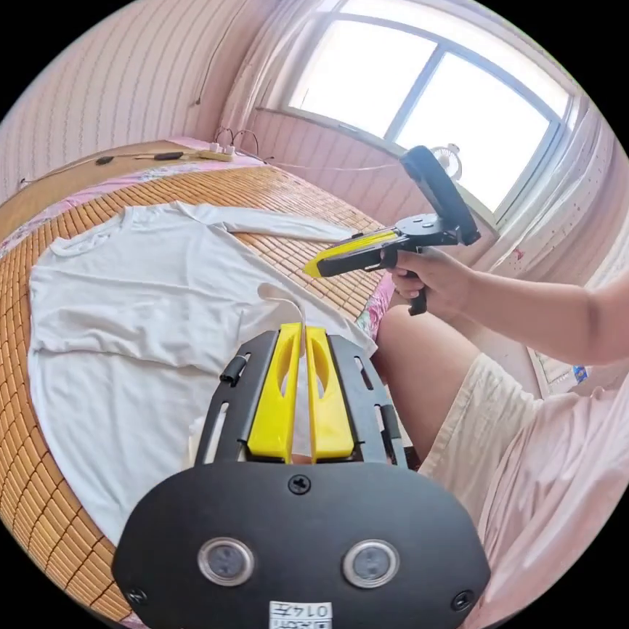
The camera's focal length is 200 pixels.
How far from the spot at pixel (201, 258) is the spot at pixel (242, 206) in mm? 303mm.
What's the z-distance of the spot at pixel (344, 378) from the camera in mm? 84mm.
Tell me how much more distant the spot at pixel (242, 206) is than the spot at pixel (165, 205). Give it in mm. 142mm.
